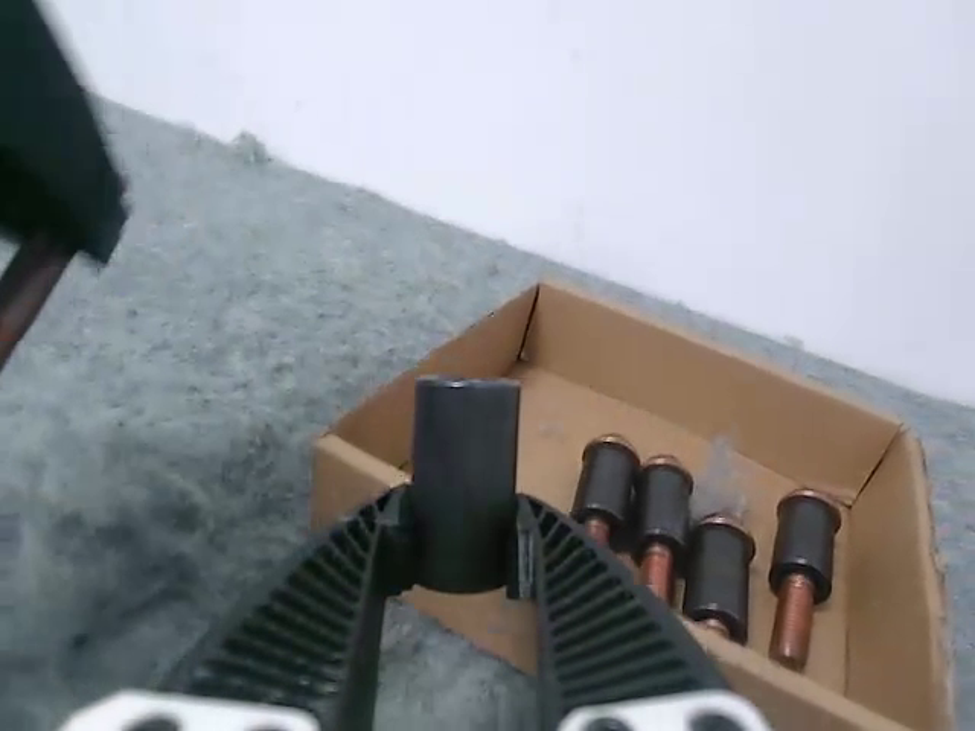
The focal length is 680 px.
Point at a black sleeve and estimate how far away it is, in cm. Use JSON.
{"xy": [465, 480], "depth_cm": 11.3}
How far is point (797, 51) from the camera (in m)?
0.36
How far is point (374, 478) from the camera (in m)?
0.17
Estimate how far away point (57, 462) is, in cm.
20.4
